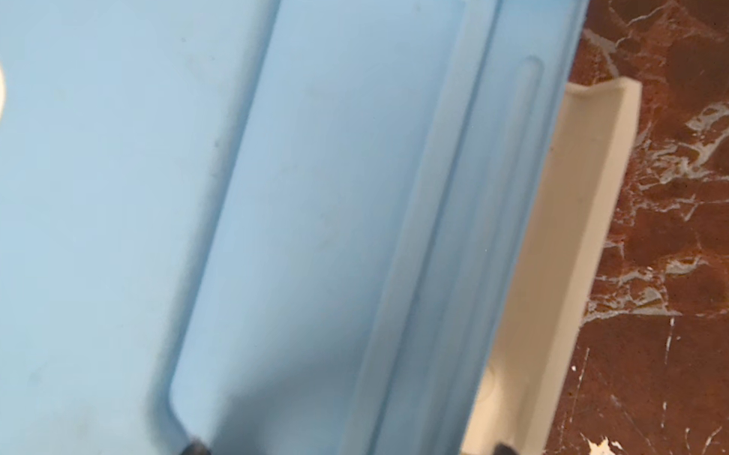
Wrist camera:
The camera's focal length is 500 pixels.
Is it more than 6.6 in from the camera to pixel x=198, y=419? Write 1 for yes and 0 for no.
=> 0
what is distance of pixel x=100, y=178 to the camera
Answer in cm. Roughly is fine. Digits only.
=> 10
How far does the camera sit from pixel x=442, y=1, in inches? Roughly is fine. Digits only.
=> 4
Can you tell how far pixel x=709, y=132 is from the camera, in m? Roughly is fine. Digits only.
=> 0.25
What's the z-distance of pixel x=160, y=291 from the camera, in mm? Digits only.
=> 97
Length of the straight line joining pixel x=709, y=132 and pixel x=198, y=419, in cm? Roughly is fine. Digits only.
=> 26
